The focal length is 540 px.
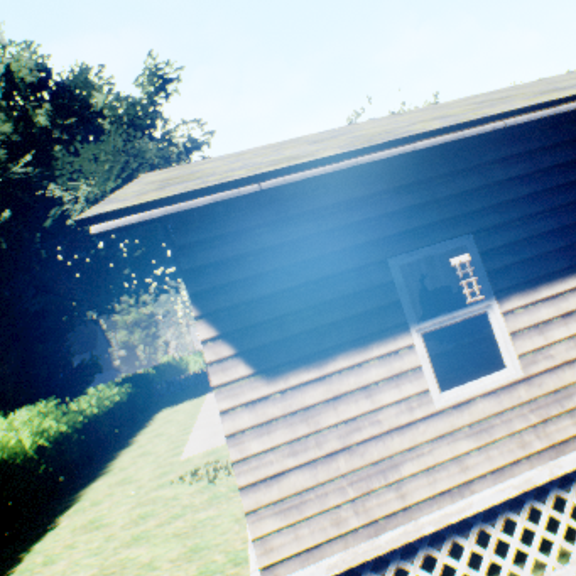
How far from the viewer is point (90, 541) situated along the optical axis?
43.4 feet

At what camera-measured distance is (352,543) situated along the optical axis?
18.3 feet

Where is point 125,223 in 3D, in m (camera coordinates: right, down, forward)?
(-1.28, -0.53, 4.38)

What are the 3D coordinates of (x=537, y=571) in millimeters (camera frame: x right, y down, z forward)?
(2664, 2931, 6128)

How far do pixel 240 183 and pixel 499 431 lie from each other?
3743mm

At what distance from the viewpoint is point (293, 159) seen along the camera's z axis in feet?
16.6

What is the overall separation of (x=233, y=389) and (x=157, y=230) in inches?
1317

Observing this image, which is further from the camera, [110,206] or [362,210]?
[362,210]

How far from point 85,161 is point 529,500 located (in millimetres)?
30648

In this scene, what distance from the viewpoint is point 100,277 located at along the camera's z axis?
1460 inches

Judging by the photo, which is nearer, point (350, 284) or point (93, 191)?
point (350, 284)

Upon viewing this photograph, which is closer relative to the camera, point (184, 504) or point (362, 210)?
point (362, 210)

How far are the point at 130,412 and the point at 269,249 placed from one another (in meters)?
31.4

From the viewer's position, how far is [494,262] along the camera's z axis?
5931mm

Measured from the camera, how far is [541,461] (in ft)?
19.1

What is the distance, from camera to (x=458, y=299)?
1623 centimetres

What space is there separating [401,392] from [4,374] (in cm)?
3772

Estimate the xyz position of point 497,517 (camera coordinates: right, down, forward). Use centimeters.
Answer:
(215, 228, 583)

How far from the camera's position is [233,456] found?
554 cm

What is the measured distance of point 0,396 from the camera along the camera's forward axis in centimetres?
3739

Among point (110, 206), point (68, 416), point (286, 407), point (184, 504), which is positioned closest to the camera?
point (110, 206)

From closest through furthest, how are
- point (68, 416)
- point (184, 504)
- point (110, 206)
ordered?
point (110, 206) → point (184, 504) → point (68, 416)

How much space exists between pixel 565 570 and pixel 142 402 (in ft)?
117
